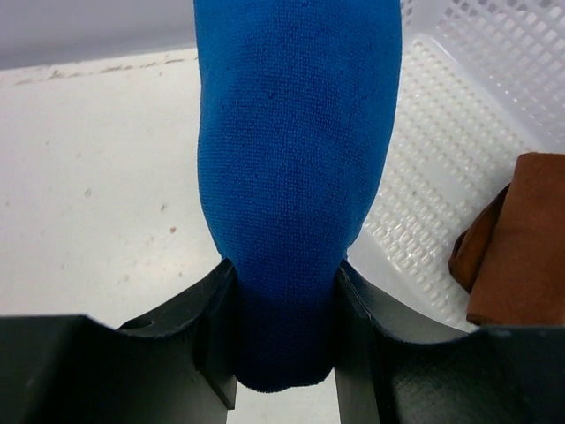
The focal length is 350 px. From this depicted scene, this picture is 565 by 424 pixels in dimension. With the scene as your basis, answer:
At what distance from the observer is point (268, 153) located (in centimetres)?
10.2

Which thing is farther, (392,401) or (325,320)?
(325,320)

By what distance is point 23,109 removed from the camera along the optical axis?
1.310 ft

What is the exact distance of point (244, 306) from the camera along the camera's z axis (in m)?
0.112

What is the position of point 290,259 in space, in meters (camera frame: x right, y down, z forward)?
(0.000, 0.013, 0.106)

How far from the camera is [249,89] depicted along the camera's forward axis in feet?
0.340

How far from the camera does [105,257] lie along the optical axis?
0.364 metres

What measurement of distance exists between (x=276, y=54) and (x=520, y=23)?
0.309 m

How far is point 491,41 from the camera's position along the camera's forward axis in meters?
0.321

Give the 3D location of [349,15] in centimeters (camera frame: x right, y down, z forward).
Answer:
(1.7, -5.9, 10.1)

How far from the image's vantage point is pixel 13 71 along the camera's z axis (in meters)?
0.408

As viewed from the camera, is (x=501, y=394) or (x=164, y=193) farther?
(x=164, y=193)

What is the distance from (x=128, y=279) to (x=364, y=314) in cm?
33.5

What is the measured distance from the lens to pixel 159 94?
0.384 m

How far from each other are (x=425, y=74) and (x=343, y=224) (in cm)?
30.3

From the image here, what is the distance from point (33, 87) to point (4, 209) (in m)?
0.147

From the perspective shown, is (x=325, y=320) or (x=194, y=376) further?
(x=325, y=320)

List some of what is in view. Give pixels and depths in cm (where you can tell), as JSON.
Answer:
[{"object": "blue towel", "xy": [296, 169], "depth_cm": 10.2}, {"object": "white mesh basket", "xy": [440, 151]}, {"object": "rust-brown towel", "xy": [516, 242], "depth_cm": 27.1}]
